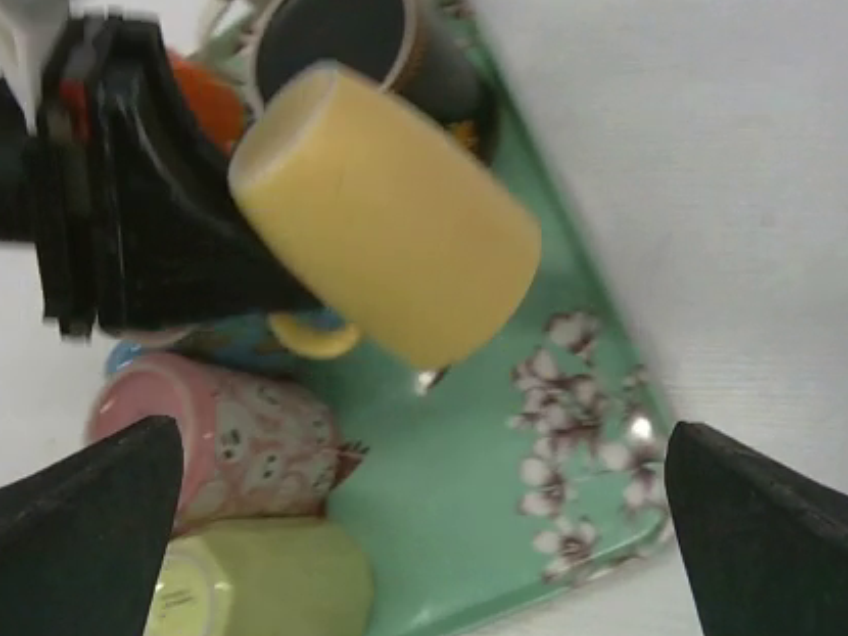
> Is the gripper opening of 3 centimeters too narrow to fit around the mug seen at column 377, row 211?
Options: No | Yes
Yes
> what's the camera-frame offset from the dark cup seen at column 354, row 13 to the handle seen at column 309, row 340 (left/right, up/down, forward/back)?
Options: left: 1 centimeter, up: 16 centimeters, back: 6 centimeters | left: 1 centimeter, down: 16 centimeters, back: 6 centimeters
left: 1 centimeter, down: 16 centimeters, back: 6 centimeters
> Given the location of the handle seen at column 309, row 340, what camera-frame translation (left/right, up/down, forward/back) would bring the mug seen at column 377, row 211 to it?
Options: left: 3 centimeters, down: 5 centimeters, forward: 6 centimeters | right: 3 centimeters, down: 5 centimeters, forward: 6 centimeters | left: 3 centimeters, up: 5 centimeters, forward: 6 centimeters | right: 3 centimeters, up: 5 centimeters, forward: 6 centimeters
left: 3 centimeters, down: 5 centimeters, forward: 6 centimeters
